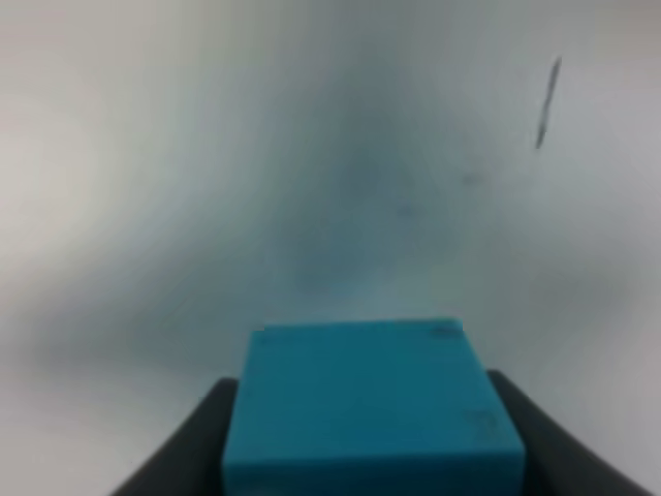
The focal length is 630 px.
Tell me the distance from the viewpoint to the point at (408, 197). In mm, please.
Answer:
153mm
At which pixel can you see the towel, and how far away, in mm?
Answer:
I can't tell, because I don't see any towel.
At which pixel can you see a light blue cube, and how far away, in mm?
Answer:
(367, 408), 104mm
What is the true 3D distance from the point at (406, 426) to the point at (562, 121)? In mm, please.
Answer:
94mm
